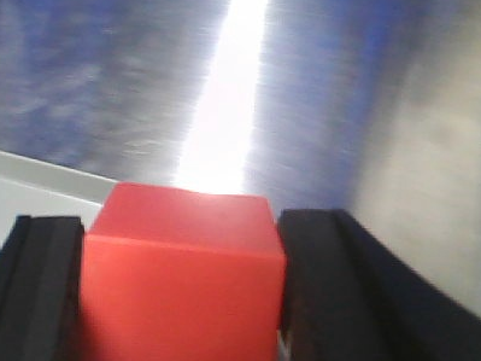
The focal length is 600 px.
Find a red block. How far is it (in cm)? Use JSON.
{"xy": [183, 272], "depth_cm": 9.7}
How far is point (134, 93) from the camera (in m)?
0.350
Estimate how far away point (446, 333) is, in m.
0.076
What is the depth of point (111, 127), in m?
0.341
